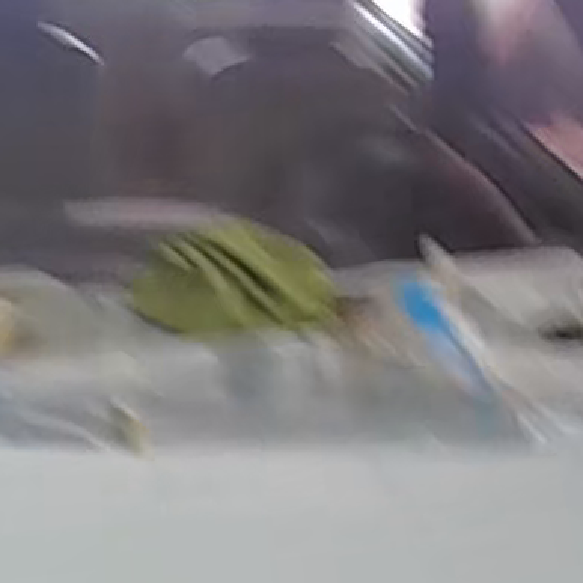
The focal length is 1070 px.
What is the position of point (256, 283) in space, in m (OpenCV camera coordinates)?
(-0.034, -0.007, 1.032)

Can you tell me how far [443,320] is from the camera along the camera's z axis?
3.550 feet

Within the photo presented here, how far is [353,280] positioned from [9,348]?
359 mm

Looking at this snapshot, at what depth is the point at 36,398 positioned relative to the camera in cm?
88.7

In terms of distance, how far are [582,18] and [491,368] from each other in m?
0.939

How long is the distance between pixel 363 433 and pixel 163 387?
0.199m

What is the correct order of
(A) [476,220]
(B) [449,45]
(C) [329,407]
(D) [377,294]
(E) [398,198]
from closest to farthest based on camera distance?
(C) [329,407] < (D) [377,294] < (A) [476,220] < (E) [398,198] < (B) [449,45]

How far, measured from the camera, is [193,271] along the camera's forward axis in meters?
1.030

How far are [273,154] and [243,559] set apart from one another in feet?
3.637

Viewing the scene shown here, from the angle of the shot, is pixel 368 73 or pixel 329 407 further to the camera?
pixel 368 73

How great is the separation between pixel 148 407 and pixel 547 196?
1290 millimetres

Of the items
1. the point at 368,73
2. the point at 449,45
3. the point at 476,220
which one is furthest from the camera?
the point at 368,73

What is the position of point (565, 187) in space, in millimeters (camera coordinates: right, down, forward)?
(504, -192, 1998)

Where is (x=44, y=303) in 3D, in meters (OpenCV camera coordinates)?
(-0.243, 0.012, 1.040)

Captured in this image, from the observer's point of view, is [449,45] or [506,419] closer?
[506,419]

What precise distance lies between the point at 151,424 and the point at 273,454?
4.77 inches

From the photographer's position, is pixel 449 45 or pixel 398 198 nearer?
pixel 398 198

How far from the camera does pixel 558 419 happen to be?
40.80 inches

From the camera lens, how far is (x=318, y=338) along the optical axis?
1.005 meters

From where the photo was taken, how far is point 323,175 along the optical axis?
1804 millimetres

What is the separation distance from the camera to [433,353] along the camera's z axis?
102.8 centimetres

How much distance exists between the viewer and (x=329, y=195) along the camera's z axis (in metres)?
1.734

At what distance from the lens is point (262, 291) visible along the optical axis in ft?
3.376
